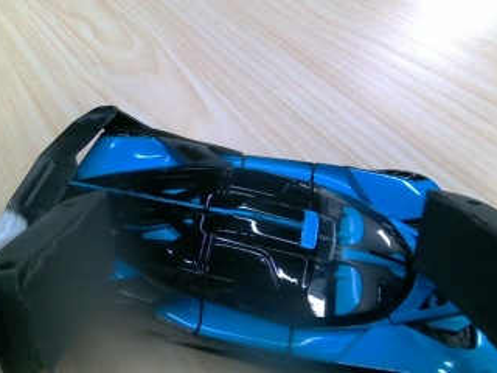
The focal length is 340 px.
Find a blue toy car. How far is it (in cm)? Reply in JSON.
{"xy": [277, 238], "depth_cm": 8.9}
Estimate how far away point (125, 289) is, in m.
0.091
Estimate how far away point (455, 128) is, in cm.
15.6
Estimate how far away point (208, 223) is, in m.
0.092
